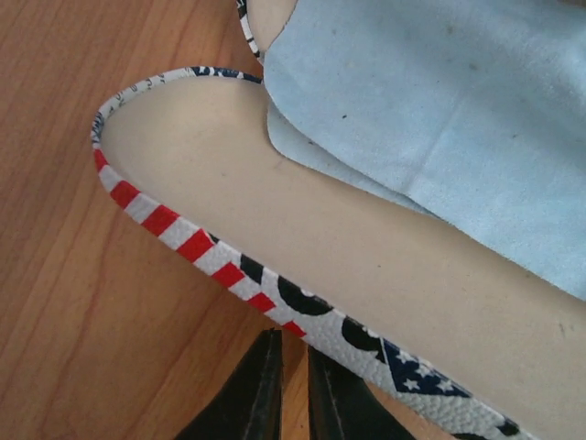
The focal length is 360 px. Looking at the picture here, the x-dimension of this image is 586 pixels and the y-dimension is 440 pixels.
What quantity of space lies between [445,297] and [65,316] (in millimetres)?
109

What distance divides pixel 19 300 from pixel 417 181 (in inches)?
4.83

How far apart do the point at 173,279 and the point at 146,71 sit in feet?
0.219

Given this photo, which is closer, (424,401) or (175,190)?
(424,401)

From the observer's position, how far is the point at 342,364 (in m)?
0.067

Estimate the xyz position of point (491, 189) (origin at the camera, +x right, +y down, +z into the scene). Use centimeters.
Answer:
(5.4, -0.9, 9.5)

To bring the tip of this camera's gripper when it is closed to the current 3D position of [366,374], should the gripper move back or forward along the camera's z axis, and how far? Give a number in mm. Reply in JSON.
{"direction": "back", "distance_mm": 30}

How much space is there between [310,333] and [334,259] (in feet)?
0.089

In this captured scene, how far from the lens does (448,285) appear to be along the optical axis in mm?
92

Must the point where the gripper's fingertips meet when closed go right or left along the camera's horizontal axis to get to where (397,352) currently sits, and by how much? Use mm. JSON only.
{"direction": "right", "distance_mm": 17}

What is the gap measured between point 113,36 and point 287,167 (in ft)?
0.241

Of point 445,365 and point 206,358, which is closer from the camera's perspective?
point 445,365

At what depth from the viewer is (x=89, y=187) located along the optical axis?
0.363ft

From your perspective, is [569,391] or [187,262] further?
[187,262]

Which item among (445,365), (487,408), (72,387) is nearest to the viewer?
(487,408)

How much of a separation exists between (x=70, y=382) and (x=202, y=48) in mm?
110

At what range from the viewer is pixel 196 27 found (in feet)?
0.379

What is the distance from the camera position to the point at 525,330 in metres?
0.088

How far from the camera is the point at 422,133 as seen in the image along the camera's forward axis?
0.098 m

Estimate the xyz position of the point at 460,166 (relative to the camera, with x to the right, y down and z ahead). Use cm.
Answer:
(4.6, -1.5, 9.6)

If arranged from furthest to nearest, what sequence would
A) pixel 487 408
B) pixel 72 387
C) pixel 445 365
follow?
1. pixel 72 387
2. pixel 445 365
3. pixel 487 408

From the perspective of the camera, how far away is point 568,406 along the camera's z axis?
0.261ft

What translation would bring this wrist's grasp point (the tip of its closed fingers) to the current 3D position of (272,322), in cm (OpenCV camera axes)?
(-0.7, -0.5, 1.0)

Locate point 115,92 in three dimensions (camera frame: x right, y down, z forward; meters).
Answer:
(-0.056, -0.041, 0.114)

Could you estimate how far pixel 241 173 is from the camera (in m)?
0.098

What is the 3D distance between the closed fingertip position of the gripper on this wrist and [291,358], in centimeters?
1.1

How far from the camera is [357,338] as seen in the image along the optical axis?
0.064 meters
